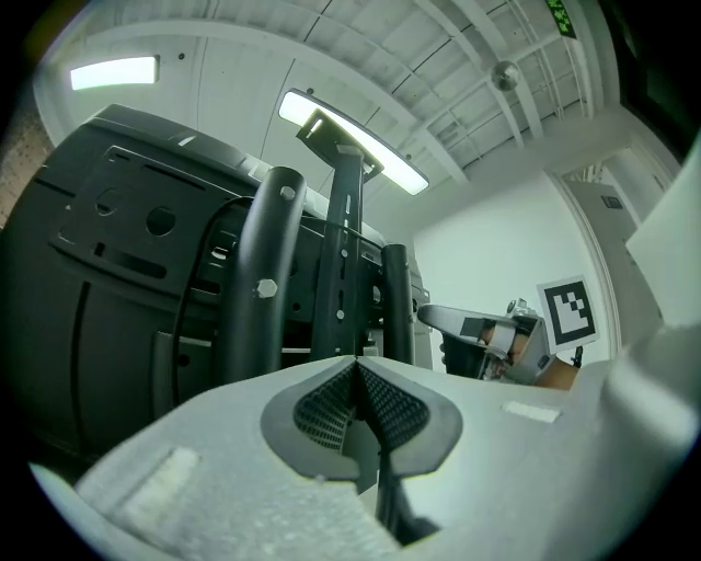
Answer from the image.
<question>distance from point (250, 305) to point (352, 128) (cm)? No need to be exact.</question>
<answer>115 centimetres</answer>
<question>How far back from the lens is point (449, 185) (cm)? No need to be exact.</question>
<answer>145 centimetres</answer>
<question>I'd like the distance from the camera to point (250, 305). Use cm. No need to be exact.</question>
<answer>10 centimetres</answer>
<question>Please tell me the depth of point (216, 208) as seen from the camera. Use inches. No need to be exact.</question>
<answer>5 inches</answer>
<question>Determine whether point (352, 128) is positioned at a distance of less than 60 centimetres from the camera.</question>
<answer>No</answer>
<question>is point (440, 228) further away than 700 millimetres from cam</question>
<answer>Yes</answer>
